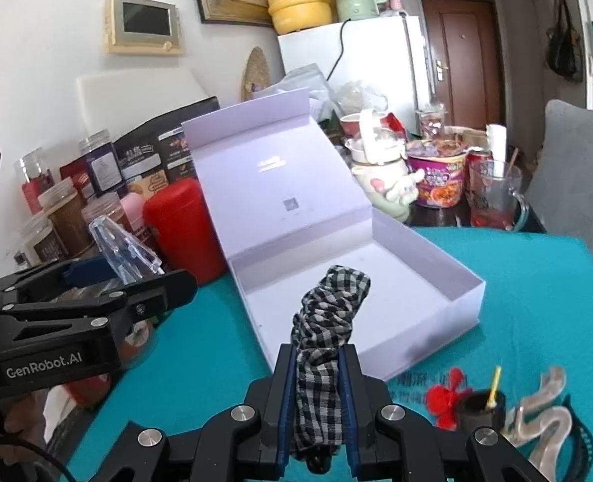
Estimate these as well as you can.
Question: Can you tell how far the surface at (235, 257) is from the camera? Use centimeters.
Answer: The camera is separated from the surface at (235, 257) by 39.8 cm.

Question: What's nearer the camera in this picture, the surface at (139, 481) or the surface at (432, 347)?
Answer: Out of the surface at (139, 481) and the surface at (432, 347), closest to the camera is the surface at (139, 481).

Question: Between the surface at (385, 235) and the surface at (432, 347), how far is it? Use centimeters.
Answer: The distance of the surface at (432, 347) from the surface at (385, 235) is about 19.7 cm.

Question: Which one is closer to the lens, the surface at (405, 218) or the surface at (385, 235), in this image?
Answer: Of the surface at (405, 218) and the surface at (385, 235), the one in front from the camera's view is the surface at (385, 235).

Question: Out of the surface at (500, 319) and the surface at (394, 99), which one is the farther away?
Answer: Checking the surface at (500, 319) against the surface at (394, 99), the farther from the camera turns out to be the surface at (394, 99).

